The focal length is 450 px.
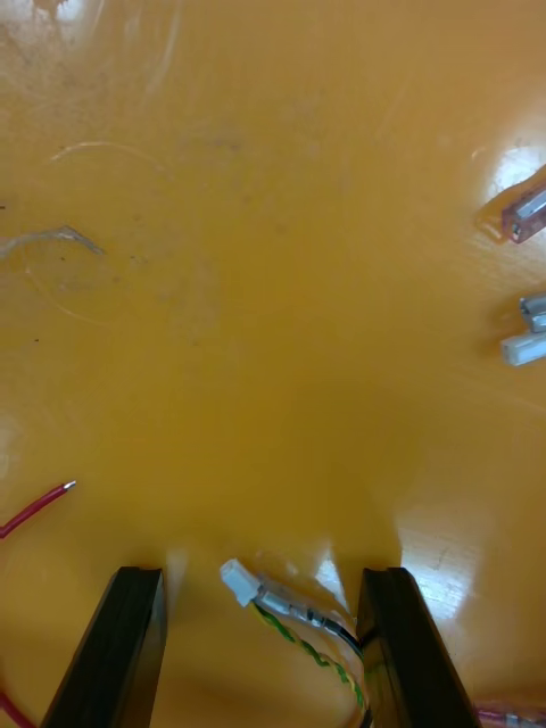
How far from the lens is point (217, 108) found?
0.075 m

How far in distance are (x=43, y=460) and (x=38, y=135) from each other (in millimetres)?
62

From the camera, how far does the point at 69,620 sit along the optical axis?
0.105 meters

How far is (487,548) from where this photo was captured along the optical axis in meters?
0.101

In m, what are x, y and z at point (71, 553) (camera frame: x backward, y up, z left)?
(-0.099, -0.042, 0.043)

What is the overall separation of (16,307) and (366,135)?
71mm

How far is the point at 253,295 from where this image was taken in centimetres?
8.4

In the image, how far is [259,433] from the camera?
92 mm

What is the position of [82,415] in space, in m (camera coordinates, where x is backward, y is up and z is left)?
(-0.090, -0.011, 0.036)

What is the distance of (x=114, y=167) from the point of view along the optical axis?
7.7 cm

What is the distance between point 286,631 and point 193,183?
0.099 metres

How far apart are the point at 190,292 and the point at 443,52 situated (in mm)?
58

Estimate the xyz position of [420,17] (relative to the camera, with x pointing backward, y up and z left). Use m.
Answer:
(-0.072, 0.056, -0.025)

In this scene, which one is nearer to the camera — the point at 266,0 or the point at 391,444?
the point at 266,0

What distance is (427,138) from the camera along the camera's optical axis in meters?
0.077

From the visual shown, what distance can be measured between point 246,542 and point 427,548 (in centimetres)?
4.1

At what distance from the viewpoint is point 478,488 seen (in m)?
0.096

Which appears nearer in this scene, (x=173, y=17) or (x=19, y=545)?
(x=173, y=17)

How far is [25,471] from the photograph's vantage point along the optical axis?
0.094 m
